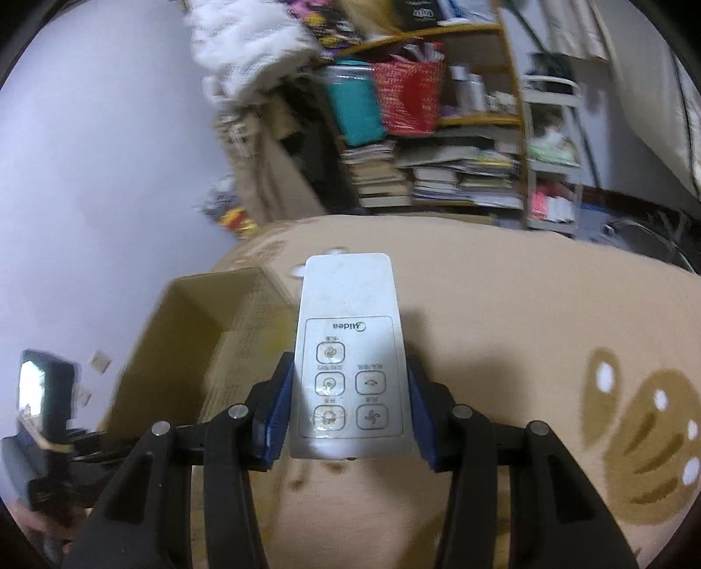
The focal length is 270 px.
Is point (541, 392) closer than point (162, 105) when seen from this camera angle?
Yes

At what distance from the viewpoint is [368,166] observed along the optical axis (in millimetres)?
943

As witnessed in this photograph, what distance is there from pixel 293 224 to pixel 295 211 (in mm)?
640

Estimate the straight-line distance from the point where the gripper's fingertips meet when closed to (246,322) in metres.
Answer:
0.09

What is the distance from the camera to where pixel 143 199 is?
0.85m

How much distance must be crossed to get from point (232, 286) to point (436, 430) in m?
0.23

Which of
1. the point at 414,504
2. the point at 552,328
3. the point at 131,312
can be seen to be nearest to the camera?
the point at 414,504

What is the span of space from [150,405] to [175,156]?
115.3 cm

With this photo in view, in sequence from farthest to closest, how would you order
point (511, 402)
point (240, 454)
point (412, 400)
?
point (511, 402), point (412, 400), point (240, 454)

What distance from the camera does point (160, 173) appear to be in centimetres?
88.3

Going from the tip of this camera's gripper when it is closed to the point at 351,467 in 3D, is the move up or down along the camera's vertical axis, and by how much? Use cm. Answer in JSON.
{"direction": "down", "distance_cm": 10.9}

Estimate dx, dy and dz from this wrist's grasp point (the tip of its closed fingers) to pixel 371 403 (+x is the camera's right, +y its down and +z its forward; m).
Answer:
(0.008, 0.011, -0.022)

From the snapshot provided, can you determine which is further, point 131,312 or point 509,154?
point 131,312

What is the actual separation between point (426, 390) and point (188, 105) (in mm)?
1417

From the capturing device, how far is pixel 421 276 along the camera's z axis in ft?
1.00

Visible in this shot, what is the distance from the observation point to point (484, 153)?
2.547 feet

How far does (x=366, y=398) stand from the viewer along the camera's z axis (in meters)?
0.11

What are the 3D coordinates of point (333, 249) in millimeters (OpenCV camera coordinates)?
(-23, -62, 399)

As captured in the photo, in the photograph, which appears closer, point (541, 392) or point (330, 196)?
point (541, 392)

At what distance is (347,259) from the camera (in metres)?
0.15

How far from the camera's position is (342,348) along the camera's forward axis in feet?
0.40

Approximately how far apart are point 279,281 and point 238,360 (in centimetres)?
23.0

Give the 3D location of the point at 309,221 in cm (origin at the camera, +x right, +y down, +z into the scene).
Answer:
(-7.4, -13.3, 49.9)

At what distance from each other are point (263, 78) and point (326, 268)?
2.405 ft

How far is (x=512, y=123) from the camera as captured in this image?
60.8cm

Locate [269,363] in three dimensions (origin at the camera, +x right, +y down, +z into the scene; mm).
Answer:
(-62, 57, 200)

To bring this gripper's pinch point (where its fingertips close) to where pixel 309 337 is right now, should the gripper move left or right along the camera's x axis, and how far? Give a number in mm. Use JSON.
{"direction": "left", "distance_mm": 20}
